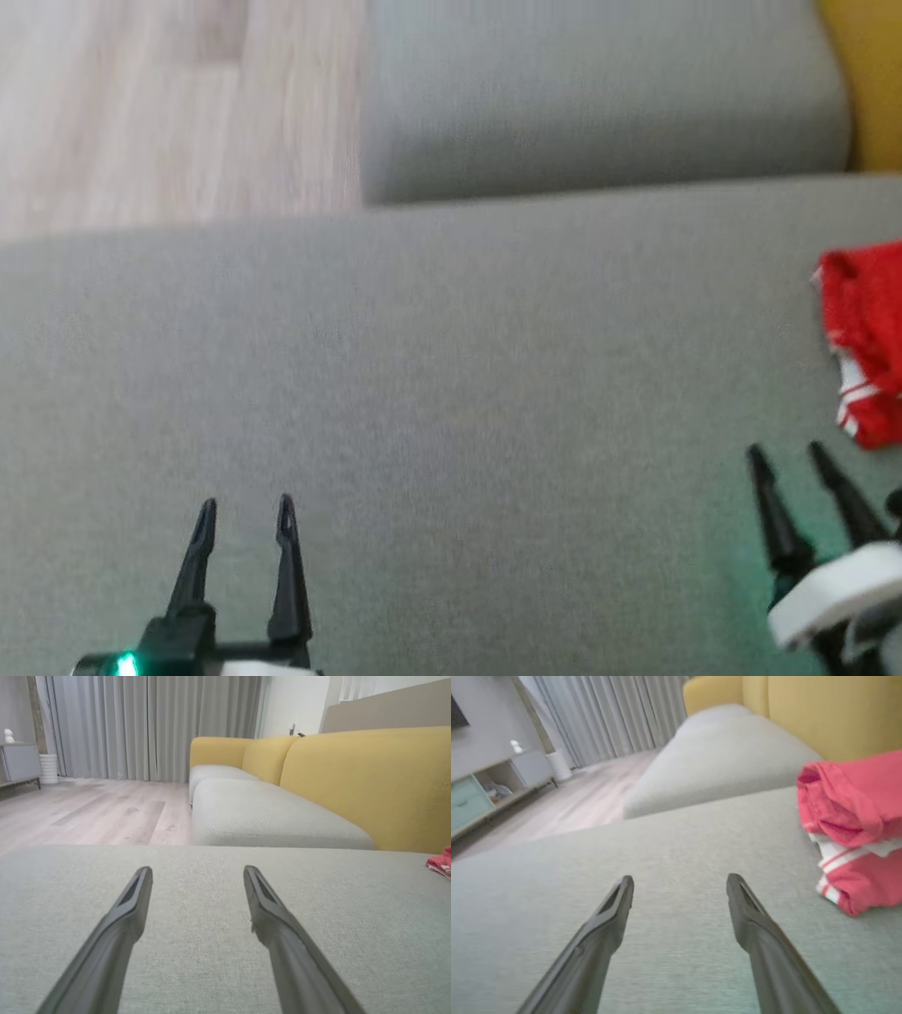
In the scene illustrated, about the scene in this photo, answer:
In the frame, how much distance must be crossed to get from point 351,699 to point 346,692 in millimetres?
60

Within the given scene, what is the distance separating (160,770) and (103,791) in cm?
117.7

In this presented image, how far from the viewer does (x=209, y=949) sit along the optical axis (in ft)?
0.699

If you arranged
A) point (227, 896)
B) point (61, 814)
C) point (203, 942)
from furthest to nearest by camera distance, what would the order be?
point (61, 814) → point (227, 896) → point (203, 942)

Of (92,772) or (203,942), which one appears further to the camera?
(92,772)

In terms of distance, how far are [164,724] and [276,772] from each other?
7.726 ft

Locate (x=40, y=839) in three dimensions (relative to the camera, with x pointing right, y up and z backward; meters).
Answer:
(-1.088, 0.035, -1.213)

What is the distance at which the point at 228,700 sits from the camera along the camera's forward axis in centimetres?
334.2

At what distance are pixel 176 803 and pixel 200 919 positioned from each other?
85.36 inches

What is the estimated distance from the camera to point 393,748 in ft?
2.644

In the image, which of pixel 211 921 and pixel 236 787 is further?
pixel 236 787

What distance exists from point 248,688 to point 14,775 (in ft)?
10.206

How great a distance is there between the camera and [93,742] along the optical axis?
3.226 metres

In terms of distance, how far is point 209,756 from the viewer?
9.345ft

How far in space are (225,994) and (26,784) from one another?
3.477 meters

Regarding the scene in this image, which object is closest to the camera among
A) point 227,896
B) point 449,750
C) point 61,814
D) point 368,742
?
point 227,896

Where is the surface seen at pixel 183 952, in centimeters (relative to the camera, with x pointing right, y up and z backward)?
(-3.9, -10.0, -20.5)

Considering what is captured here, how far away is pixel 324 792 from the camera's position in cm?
114.6

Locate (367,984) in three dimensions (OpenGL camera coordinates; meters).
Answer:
(0.123, -0.121, -0.203)

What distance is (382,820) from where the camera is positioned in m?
0.805

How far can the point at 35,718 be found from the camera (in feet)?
8.071

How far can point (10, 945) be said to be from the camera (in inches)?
7.25
